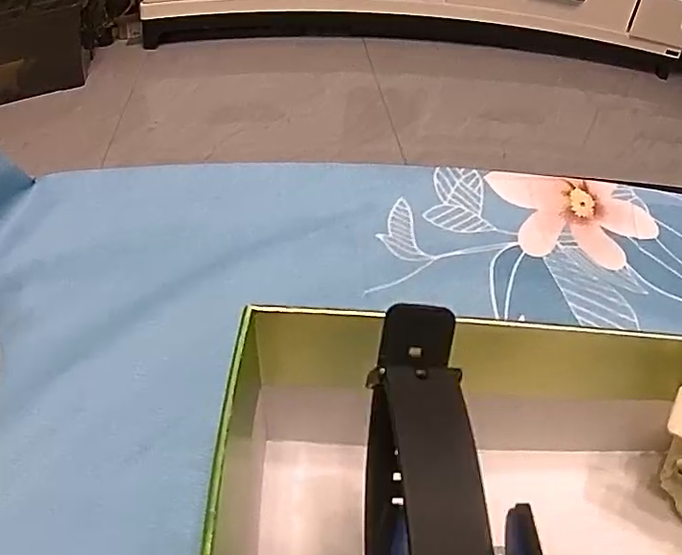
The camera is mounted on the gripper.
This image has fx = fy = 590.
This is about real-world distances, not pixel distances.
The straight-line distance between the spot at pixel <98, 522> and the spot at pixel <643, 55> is 6.7 feet.
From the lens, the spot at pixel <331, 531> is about 0.6 feet away.
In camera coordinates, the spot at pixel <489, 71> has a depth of 5.1 feet.
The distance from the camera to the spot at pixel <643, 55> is 5.6 feet.
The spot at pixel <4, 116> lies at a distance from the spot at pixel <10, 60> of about 0.5 feet.
